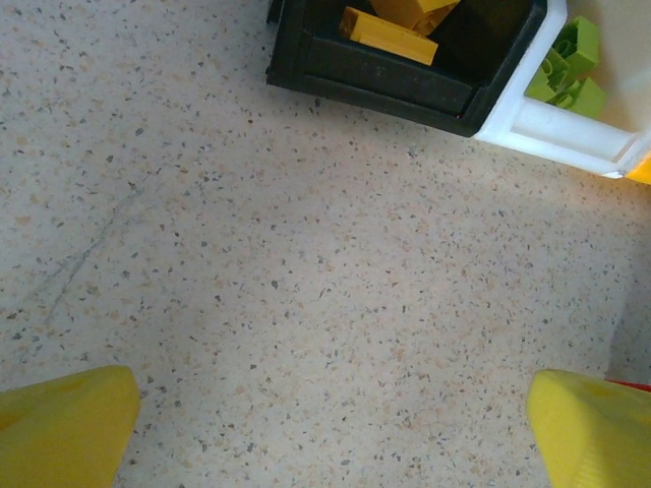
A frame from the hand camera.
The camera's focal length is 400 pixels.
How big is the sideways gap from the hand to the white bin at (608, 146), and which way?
About 0.172 metres to the right, I think.

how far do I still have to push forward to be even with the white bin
About 0.181 metres, forward only.

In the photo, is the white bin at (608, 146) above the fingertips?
Yes.

